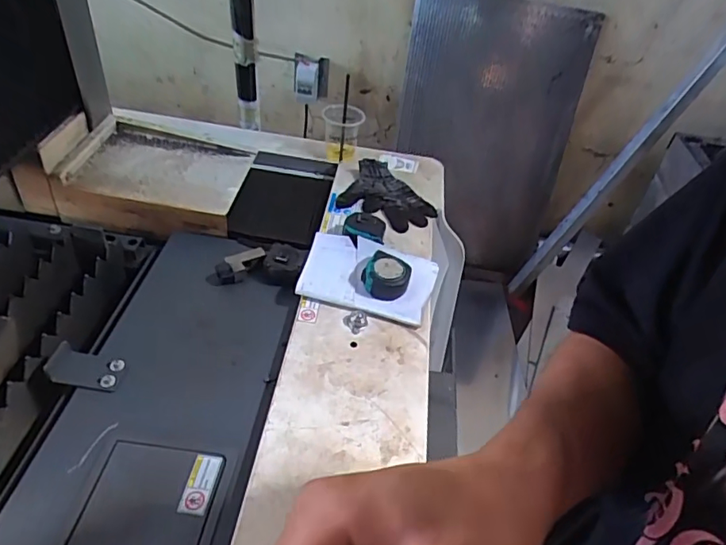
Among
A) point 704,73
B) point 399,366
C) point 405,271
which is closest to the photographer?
point 399,366

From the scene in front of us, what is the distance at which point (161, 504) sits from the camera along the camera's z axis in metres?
0.623

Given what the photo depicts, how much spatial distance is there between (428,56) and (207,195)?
1.282 metres

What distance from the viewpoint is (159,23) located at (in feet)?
6.479

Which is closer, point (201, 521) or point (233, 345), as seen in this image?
point (201, 521)

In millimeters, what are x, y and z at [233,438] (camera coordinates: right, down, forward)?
(-166, 215, 693)

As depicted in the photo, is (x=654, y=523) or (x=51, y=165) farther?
(x=51, y=165)

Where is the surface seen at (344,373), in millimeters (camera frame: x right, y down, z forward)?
(-25, 144, 755)

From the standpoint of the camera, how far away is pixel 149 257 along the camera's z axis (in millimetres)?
1003

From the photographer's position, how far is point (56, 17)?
0.897 metres

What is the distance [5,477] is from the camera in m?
0.713

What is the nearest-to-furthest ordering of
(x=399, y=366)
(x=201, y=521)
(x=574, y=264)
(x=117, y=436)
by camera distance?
(x=201, y=521)
(x=117, y=436)
(x=399, y=366)
(x=574, y=264)

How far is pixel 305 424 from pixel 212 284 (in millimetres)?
317

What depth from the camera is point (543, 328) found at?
216.7 centimetres

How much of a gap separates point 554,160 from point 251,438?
177.0cm

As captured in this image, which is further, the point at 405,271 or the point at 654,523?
the point at 405,271

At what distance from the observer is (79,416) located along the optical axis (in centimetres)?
69.3

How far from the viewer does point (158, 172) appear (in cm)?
102.4

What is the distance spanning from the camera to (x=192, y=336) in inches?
32.31

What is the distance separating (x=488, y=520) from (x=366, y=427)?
1.761 ft

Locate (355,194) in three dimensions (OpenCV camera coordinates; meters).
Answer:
(-0.015, -0.157, 1.072)

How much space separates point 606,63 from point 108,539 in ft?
6.900

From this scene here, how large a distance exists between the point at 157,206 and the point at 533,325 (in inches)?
64.36
